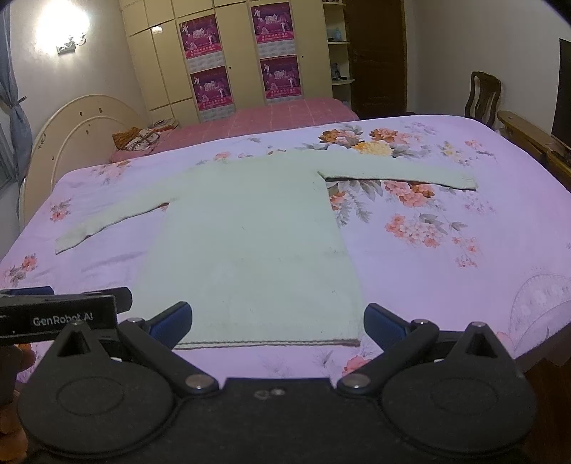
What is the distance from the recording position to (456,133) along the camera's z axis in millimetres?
699

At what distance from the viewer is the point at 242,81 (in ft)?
7.854

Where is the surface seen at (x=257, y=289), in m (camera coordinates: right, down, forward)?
(-0.036, 0.065, 0.380)

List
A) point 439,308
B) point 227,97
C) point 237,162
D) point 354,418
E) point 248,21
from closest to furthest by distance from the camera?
point 354,418 → point 439,308 → point 237,162 → point 248,21 → point 227,97

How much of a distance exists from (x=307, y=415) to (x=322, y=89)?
10.021 ft

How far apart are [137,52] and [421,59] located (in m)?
3.346

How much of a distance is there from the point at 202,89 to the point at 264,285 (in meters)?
2.757

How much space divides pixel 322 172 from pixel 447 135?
49.2cm

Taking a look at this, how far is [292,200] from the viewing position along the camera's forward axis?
53.1 cm

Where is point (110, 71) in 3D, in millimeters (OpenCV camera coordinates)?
(-1565, -1574, 1666)

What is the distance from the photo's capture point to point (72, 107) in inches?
48.36

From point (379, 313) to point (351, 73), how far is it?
3.516 meters

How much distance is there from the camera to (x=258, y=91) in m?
2.490

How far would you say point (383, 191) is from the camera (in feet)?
1.701

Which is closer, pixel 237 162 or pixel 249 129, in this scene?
pixel 237 162

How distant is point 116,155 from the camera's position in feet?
5.719

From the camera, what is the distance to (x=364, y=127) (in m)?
0.790

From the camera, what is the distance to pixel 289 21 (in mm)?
1999

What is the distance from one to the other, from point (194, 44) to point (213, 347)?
9.481ft

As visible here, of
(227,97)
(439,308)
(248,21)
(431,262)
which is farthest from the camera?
(227,97)

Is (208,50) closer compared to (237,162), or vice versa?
(237,162)

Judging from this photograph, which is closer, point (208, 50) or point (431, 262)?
point (431, 262)

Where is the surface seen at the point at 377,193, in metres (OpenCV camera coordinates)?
(0.195, -0.103, 0.514)
